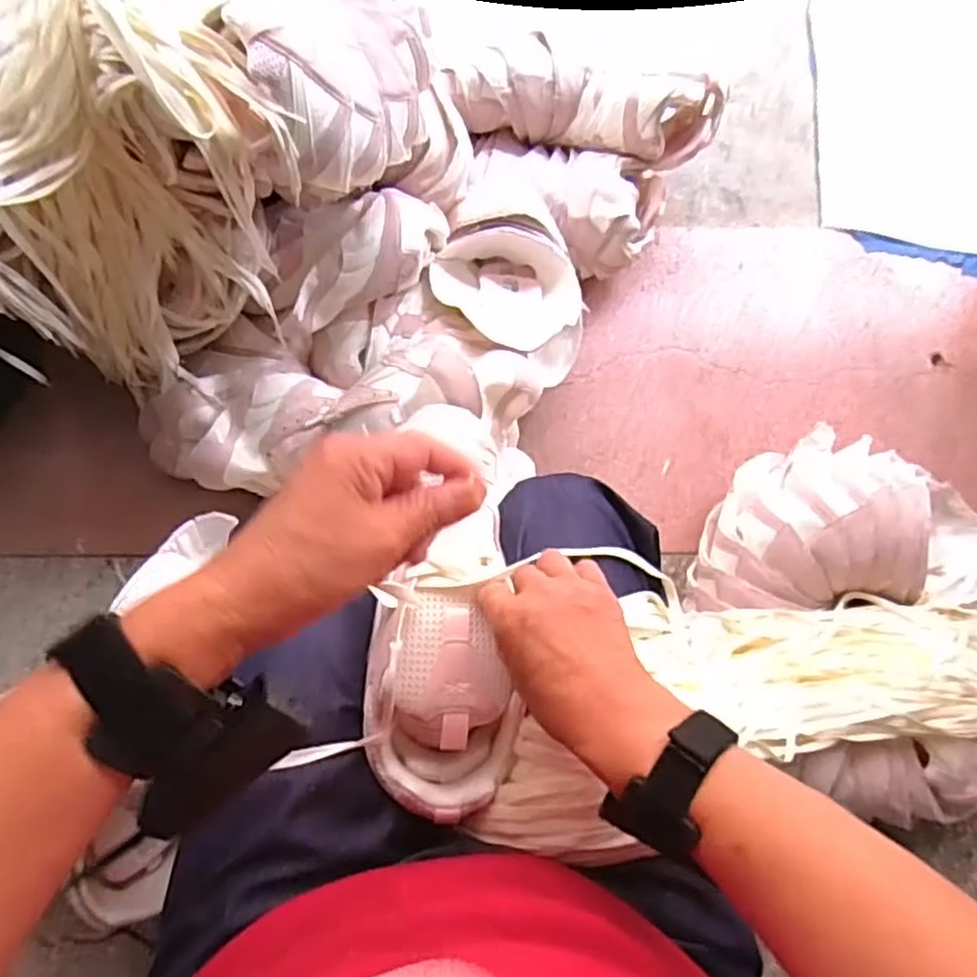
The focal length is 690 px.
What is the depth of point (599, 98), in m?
0.83
